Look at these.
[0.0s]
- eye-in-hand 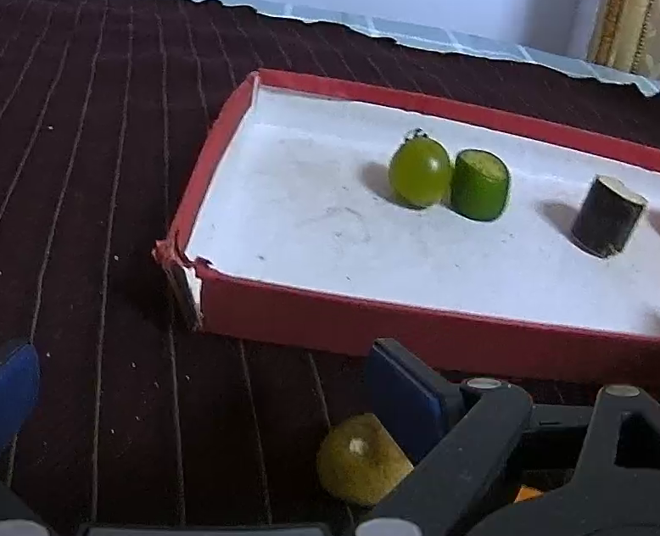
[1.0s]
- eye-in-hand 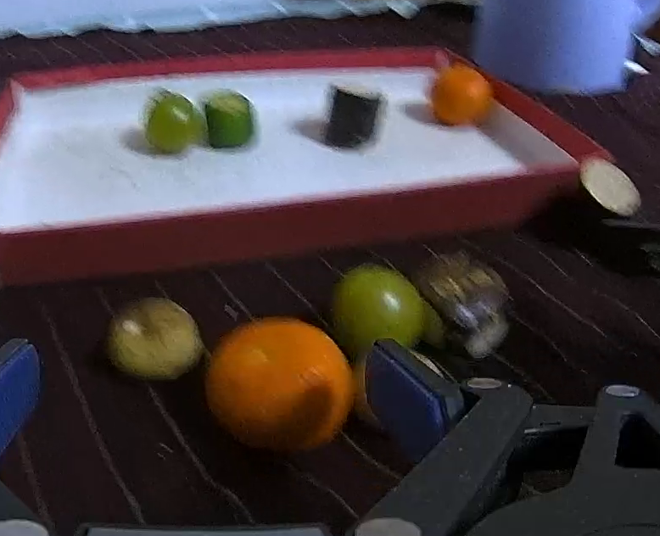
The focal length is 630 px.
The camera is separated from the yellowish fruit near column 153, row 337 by 0.204 metres.
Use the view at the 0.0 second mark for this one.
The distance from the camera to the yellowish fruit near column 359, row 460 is 0.171 metres.
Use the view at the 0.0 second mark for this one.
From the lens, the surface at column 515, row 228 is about 0.326 metres away.
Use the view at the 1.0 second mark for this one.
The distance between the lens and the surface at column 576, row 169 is 0.308 metres.
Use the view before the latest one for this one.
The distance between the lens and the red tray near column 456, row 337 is 0.218 metres.
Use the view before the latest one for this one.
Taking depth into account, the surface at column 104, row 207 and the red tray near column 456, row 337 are 0.164 metres apart.
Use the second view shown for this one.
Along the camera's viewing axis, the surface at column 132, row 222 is 0.235 metres out.
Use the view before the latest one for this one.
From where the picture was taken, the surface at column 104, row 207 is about 0.273 metres away.
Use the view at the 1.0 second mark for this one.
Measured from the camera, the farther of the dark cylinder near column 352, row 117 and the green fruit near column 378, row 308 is the dark cylinder.
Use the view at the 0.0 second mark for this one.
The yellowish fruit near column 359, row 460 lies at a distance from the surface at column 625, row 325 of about 0.170 metres.
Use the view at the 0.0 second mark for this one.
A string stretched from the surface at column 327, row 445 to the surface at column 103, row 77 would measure 0.318 metres.
